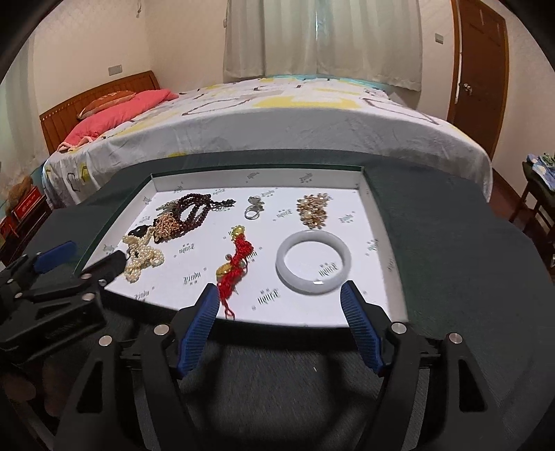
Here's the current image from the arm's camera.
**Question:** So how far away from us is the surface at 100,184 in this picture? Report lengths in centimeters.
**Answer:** 58.5 cm

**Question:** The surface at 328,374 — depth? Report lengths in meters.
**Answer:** 0.124 m

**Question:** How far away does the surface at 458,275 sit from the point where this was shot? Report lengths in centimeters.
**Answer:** 16.9 cm

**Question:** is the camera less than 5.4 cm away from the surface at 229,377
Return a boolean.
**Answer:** False

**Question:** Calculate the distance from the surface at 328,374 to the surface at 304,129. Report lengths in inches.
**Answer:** 16.7 in

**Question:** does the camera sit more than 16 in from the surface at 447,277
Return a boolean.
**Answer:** False

